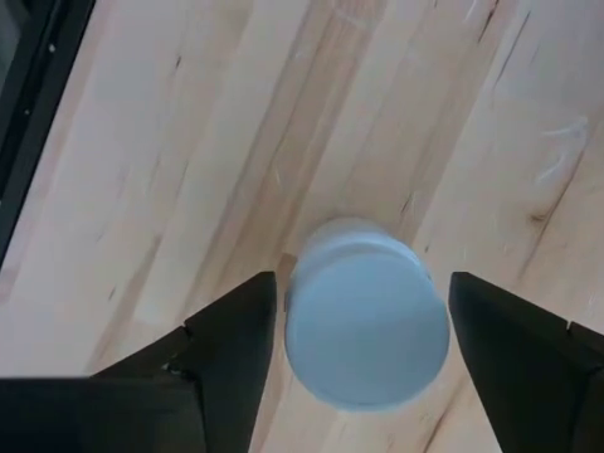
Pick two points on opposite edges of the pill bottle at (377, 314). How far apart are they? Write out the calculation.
Physical size ~ 3.3 cm
Edges: (287, 314), (447, 314)
Size in pixels = 447 - 287 = 160 px
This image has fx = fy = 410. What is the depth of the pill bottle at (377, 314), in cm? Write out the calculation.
Depth = focal length * physical size / size in pixels = 410 * 3.3 / 160 = 8.5 cm
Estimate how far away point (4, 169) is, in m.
0.149
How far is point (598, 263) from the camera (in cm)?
15.6
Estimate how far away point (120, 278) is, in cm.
15.4
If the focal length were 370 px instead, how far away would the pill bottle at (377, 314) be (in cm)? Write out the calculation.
Depth = focal length * physical size / size in pixels = 370 * 3.3 / 160 = 7.6 cm
